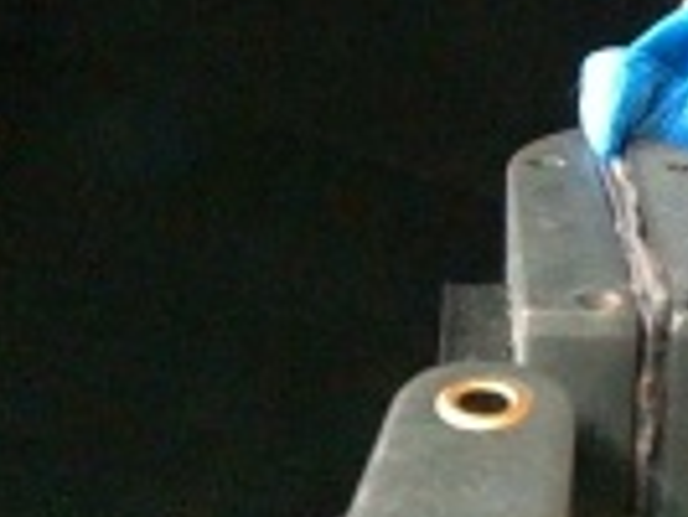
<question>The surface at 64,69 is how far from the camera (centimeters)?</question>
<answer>It's roughly 114.2 centimeters from the lens.</answer>
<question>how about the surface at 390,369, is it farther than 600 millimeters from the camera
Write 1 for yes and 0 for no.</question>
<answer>1</answer>
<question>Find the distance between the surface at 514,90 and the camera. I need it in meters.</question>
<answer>1.230 meters, roughly.</answer>
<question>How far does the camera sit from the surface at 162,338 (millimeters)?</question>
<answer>Close to 1276 millimeters.</answer>
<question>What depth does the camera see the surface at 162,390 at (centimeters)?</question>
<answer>It's 129.9 centimeters away.</answer>
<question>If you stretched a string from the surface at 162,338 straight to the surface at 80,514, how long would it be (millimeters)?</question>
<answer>I get 232 millimeters.</answer>
